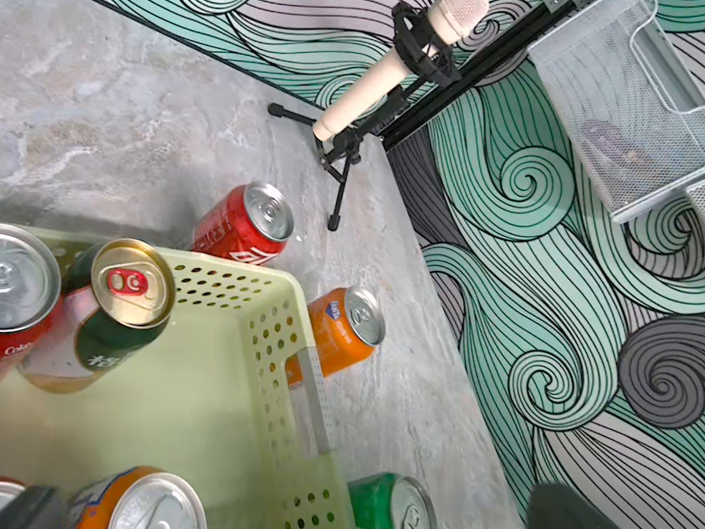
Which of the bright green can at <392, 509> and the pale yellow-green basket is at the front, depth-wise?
bright green can
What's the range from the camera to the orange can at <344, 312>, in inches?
16.4
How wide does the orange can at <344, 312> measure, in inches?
2.6
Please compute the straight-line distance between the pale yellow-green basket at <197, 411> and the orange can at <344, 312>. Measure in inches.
5.7
